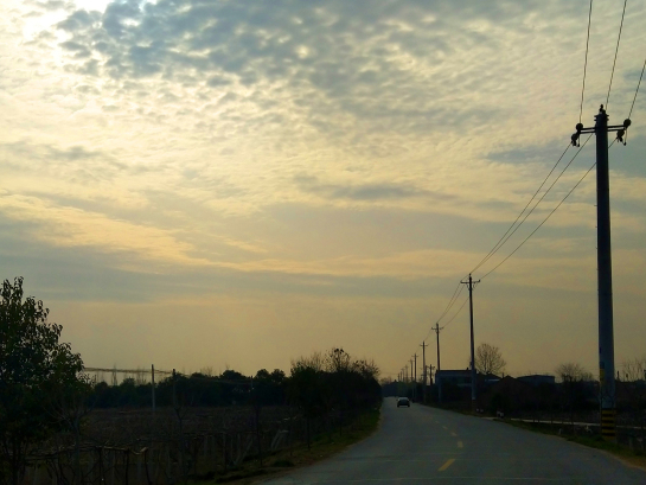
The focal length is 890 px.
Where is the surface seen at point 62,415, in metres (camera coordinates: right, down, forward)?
(-5.65, 3.76, 18.58)

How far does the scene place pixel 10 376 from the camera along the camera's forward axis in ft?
59.9

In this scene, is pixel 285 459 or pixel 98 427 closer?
pixel 285 459

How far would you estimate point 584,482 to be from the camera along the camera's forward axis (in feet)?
63.0

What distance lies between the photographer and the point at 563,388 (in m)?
75.1

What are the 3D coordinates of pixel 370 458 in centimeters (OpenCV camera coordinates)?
(150, 689, 2802)

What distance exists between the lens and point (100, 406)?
7346 cm

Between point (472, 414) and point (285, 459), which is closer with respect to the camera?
point (285, 459)

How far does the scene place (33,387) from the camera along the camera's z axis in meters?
18.3

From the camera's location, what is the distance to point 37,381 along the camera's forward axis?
1837cm

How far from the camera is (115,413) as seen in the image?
67.3 metres

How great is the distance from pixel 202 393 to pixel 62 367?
59.8 m

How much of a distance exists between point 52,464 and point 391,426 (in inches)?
1351

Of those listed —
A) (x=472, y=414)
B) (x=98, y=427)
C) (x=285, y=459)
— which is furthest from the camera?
(x=472, y=414)

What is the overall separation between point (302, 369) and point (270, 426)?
18.4ft

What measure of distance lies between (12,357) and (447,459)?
13.0 meters

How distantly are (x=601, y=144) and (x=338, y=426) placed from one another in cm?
3014

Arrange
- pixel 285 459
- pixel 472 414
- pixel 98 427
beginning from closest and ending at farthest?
1. pixel 285 459
2. pixel 98 427
3. pixel 472 414

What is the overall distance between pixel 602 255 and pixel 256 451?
19.1 m

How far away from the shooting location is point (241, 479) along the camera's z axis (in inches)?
937

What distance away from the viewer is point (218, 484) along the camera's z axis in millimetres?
22204

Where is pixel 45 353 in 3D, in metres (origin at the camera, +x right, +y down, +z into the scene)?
(-6.01, 2.42, 18.65)
